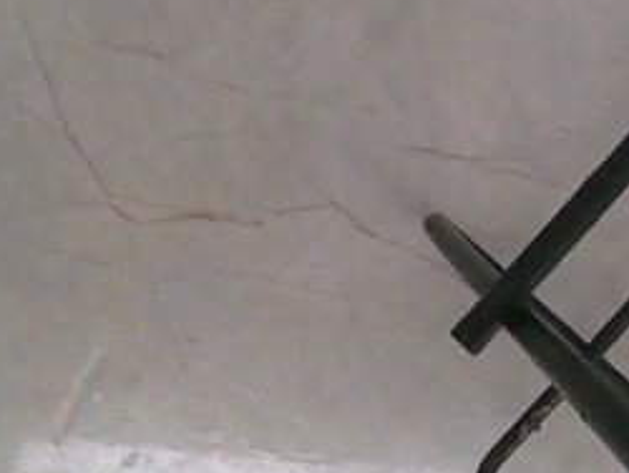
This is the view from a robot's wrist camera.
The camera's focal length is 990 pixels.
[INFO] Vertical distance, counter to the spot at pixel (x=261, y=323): 0 millimeters
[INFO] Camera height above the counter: 159 millimeters
